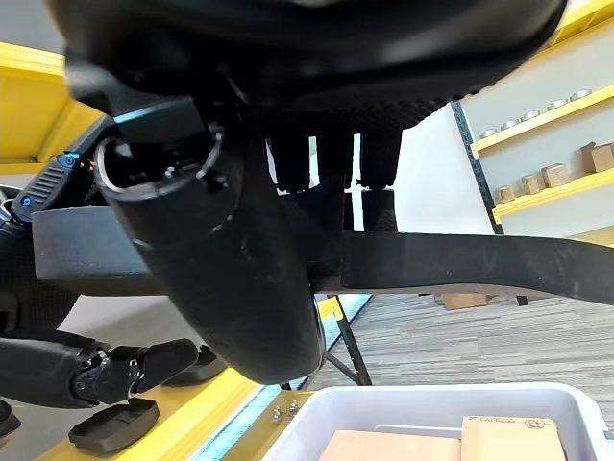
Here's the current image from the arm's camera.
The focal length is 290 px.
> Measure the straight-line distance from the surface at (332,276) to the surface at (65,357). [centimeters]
approximately 15.3 cm
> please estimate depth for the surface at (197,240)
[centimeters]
approximately 6.1 cm
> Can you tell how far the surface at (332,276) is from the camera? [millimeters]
approximately 96 mm
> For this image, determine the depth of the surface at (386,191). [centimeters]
approximately 12.2 cm
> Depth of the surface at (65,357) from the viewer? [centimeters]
approximately 14.8 cm
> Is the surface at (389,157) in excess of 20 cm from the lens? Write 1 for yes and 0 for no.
0
